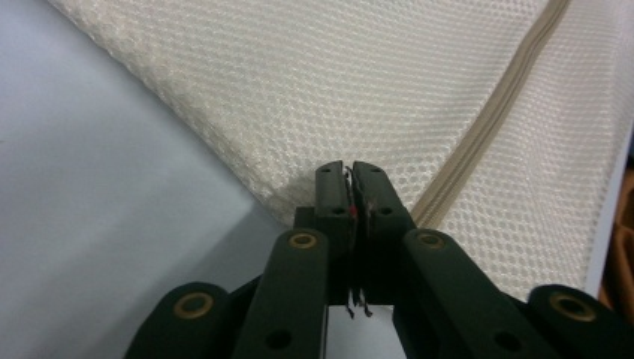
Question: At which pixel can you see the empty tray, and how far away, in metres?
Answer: Not in view

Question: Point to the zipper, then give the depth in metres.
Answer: column 486, row 127, 0.139 m

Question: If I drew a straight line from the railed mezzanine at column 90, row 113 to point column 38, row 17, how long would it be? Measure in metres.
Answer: No railed mezzanine in view

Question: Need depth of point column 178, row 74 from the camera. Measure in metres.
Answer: 0.100

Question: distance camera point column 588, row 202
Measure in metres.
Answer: 0.147

